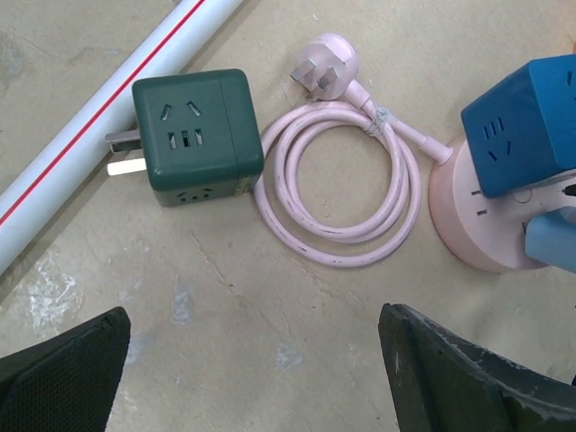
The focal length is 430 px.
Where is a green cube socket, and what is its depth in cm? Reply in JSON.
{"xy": [197, 121], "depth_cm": 20.6}
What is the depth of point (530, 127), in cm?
22.0
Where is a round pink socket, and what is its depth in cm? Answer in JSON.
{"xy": [480, 223], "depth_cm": 26.4}
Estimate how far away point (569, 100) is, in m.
0.214
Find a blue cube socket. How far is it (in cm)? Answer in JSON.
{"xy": [554, 124], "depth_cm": 21.1}
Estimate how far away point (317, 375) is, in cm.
26.2
